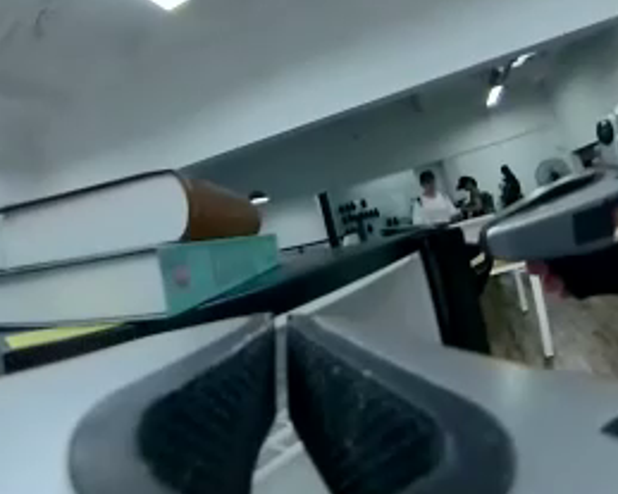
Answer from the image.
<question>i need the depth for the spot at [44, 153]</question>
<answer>4.14 m</answer>
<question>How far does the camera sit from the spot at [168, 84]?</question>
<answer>3.26 m</answer>
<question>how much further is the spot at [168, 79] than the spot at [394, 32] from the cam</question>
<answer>0.74 m</answer>
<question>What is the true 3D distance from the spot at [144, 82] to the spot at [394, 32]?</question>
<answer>2.65 m</answer>
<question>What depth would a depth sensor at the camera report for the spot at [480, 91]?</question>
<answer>3.97 m</answer>
